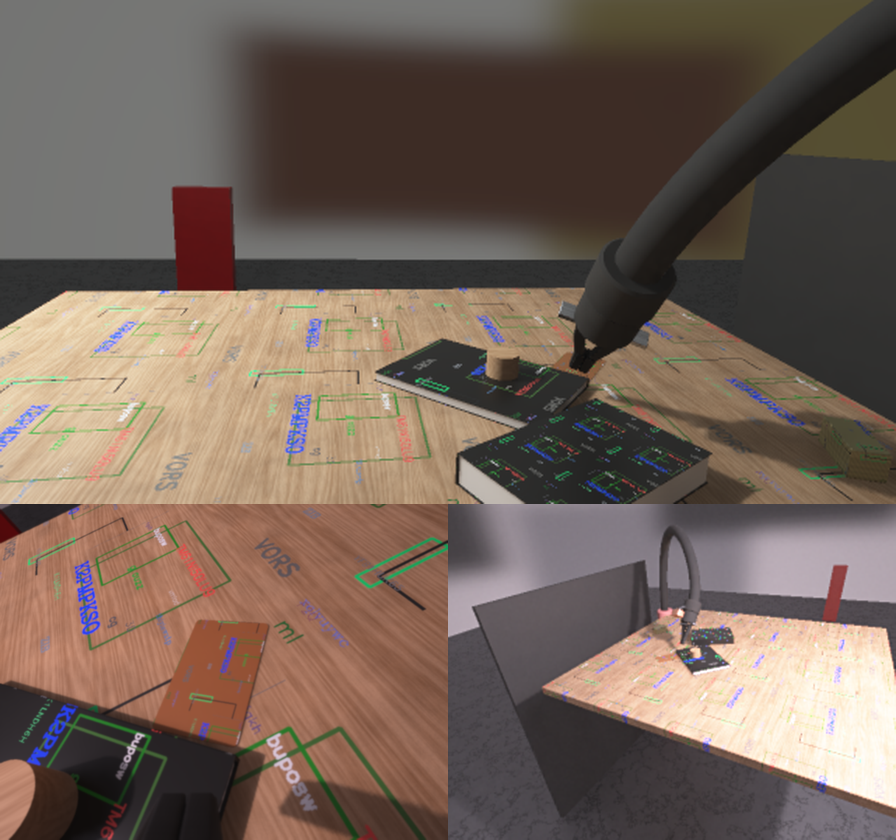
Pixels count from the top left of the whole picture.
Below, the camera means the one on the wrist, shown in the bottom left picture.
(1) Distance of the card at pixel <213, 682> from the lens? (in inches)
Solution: 6.5
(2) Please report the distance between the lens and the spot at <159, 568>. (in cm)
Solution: 24.5
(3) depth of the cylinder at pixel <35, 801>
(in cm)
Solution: 11.2
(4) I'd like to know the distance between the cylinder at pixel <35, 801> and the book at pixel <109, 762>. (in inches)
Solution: 1.4
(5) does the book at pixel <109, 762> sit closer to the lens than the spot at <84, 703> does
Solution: Yes
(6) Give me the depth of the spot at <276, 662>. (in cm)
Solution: 16.2
